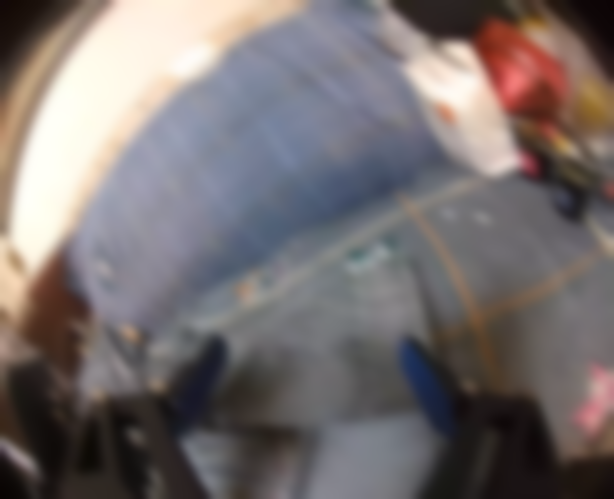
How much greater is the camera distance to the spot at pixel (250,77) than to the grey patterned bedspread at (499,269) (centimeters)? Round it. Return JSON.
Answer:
{"answer_cm": 15}
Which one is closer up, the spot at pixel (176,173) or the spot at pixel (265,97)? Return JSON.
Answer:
{"answer": "spot at pixel (265,97)"}
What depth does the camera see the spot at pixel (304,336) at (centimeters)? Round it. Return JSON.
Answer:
{"answer_cm": 24}
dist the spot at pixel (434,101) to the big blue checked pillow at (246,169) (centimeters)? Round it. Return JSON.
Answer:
{"answer_cm": 37}
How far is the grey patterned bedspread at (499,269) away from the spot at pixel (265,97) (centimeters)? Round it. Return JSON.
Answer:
{"answer_cm": 47}
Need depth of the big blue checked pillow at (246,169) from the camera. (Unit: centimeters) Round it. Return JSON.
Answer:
{"answer_cm": 42}
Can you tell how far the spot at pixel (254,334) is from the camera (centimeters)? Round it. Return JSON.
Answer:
{"answer_cm": 29}
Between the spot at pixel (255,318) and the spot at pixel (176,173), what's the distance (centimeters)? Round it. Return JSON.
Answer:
{"answer_cm": 37}
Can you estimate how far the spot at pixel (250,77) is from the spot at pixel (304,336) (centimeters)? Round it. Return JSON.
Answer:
{"answer_cm": 48}
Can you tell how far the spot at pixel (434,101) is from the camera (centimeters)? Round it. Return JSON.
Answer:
{"answer_cm": 27}
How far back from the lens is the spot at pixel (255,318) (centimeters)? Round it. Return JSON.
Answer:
{"answer_cm": 34}
